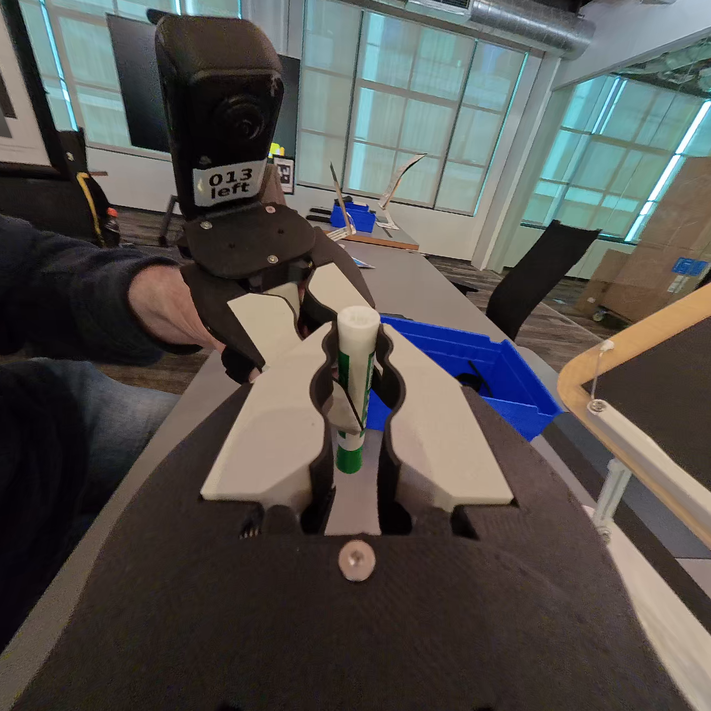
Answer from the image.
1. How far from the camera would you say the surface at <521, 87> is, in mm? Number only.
4189
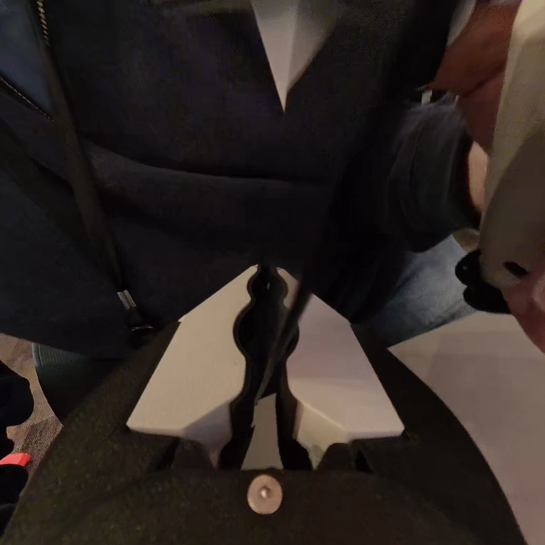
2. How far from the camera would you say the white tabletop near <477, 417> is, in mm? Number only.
211
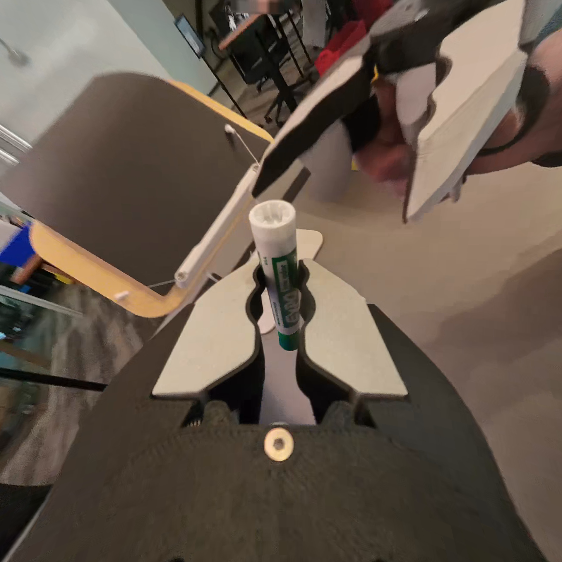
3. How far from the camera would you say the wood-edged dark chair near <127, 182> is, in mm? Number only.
347
